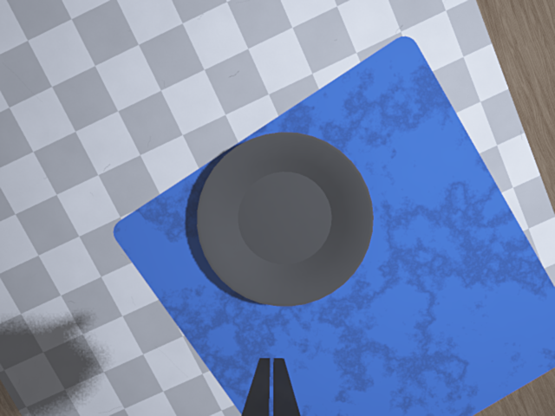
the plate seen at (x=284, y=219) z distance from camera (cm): 31.9
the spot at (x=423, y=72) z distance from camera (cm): 30.9
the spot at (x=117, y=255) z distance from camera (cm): 32.4
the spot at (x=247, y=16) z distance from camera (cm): 30.2
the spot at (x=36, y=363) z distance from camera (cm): 33.5
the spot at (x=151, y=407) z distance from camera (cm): 34.3
